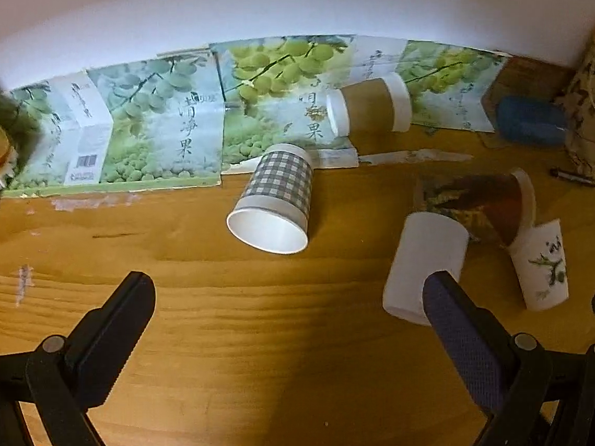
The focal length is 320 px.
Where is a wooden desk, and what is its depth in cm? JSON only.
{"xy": [264, 382], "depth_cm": 23.7}
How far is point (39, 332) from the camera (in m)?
0.241
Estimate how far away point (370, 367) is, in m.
0.242
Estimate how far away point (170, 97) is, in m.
0.357
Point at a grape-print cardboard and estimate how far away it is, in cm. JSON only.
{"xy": [160, 126], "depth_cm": 37.0}
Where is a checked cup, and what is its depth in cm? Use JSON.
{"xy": [275, 202], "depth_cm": 25.1}
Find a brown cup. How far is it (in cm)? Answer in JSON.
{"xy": [369, 105], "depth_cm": 31.7}
